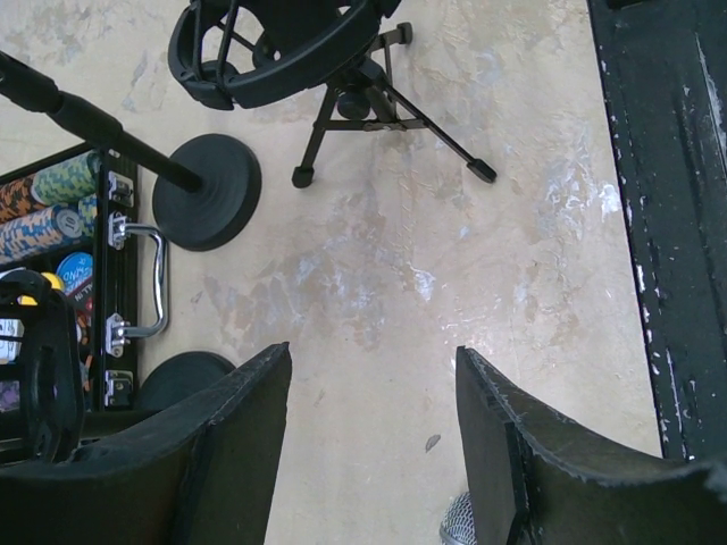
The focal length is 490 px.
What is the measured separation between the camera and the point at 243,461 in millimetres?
102

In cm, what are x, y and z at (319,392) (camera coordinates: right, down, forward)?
(-3.2, 9.0, 37.0)

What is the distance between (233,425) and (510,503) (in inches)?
2.10

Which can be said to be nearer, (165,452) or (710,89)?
(165,452)

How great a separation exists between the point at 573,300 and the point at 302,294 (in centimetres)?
20.4

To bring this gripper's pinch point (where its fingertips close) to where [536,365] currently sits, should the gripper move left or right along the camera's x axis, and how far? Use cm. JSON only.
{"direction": "right", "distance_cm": 11.2}

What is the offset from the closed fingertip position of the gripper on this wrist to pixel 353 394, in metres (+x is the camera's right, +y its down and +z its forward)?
(-0.009, 0.064, 0.211)

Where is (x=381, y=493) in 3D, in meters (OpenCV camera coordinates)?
(0.013, 0.152, 0.334)

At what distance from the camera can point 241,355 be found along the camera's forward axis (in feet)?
1.326

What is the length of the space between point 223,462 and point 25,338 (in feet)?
0.638

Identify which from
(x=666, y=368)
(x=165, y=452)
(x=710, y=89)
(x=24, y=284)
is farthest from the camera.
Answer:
(x=710, y=89)

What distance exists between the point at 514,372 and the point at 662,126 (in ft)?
0.639

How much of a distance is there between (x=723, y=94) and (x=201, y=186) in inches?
15.89

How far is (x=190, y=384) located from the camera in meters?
0.399

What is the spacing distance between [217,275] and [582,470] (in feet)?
1.329

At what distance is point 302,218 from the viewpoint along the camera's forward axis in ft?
1.356

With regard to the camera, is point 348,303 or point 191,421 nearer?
point 191,421

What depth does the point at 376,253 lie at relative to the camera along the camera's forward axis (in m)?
0.379

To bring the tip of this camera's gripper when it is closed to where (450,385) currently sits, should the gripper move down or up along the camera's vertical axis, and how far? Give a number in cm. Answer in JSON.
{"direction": "down", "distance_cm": 5.3}

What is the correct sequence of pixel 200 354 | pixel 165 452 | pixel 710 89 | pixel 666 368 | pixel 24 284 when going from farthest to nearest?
pixel 200 354 → pixel 710 89 → pixel 666 368 → pixel 24 284 → pixel 165 452

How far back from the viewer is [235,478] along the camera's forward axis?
0.321 feet

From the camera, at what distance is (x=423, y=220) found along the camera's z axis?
1.217 feet

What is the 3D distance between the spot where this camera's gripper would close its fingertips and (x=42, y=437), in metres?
0.170

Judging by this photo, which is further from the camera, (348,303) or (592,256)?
(348,303)

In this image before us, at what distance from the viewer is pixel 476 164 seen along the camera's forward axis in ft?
1.156

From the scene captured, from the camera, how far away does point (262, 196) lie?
17.11 inches

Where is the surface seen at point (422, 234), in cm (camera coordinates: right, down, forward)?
(4.5, -2.9, 36.8)
